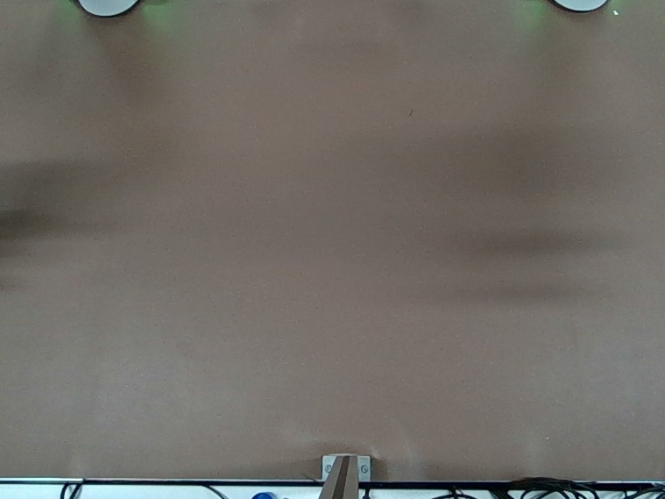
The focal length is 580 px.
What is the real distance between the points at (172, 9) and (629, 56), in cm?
100.7
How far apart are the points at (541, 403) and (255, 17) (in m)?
0.97
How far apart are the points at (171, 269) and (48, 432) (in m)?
0.34
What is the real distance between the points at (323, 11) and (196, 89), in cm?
32.7
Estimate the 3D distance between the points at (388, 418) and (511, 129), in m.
0.61
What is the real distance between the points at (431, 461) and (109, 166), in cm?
82.3
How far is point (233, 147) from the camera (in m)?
1.18
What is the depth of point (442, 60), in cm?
124.5
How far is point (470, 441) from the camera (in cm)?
97.5
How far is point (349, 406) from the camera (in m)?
1.00
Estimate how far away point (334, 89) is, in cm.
122.1
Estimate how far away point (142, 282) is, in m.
1.09
